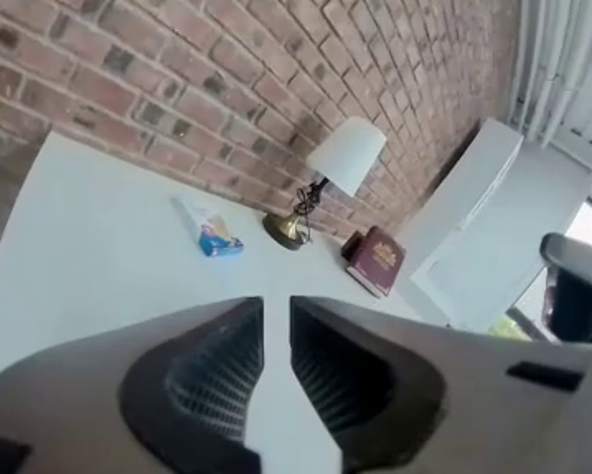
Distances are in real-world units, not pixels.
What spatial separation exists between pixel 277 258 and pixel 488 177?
1447 millimetres

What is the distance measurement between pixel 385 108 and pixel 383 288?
0.579 meters

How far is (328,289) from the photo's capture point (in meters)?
0.630

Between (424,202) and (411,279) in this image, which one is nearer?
(411,279)

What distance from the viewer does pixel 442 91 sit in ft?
2.840

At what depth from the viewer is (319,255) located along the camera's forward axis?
0.780 meters

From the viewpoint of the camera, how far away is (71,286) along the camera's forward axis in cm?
20.3

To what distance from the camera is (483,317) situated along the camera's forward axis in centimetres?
180.6

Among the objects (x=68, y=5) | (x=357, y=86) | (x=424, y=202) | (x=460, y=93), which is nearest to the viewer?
(x=68, y=5)

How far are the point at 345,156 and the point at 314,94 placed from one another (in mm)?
174

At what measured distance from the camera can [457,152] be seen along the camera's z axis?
147.9 cm

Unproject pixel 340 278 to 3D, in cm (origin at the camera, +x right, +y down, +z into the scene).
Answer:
(12.9, 12.2, 74.0)

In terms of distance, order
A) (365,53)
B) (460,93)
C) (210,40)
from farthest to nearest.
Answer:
(460,93) > (365,53) > (210,40)

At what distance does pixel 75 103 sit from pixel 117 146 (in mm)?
113

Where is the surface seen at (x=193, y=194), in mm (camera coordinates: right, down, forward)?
(-231, -90, 526)

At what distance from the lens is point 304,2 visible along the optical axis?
35.1 cm

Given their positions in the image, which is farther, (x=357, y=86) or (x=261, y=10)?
(x=357, y=86)

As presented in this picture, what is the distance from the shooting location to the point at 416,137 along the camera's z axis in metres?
0.997

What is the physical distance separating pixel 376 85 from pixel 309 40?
0.992ft

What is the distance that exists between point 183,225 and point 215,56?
12.47 inches

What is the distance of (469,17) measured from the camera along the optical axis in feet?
2.061

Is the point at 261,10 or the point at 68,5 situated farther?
the point at 261,10

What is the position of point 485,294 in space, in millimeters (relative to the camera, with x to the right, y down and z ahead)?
(1594, 565, 1914)
